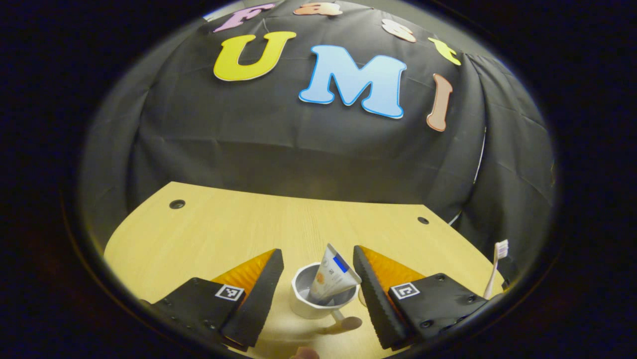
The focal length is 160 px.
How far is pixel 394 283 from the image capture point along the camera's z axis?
76 millimetres

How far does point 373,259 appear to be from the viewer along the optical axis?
0.376 feet

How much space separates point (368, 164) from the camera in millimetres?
600

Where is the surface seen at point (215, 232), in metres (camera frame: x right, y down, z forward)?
(-0.248, 0.130, 0.308)

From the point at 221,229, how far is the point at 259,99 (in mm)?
482

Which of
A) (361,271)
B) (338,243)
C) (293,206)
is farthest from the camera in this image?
(293,206)

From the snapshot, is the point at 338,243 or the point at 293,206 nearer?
the point at 338,243

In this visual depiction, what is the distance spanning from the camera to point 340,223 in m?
0.47

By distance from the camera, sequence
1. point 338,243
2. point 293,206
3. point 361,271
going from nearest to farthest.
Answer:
1. point 361,271
2. point 338,243
3. point 293,206

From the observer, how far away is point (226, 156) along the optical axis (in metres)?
0.53

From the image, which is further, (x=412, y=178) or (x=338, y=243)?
(x=412, y=178)

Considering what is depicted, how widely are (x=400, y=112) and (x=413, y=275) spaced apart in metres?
0.65

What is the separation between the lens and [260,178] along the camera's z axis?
577 millimetres

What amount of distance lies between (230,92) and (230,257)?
0.59 metres

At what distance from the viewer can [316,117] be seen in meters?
0.51

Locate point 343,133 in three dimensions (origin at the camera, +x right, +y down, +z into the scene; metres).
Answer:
(0.088, -0.209, 0.547)

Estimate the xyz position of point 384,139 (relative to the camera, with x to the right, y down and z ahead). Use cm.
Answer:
(25.9, -20.3, 56.9)

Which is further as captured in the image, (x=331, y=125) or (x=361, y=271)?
(x=331, y=125)

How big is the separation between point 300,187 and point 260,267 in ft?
1.67

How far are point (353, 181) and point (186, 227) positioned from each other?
0.59 m

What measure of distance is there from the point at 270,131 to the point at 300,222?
360 mm

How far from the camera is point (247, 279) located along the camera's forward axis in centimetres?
8.3

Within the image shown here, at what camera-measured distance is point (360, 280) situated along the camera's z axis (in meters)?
0.10
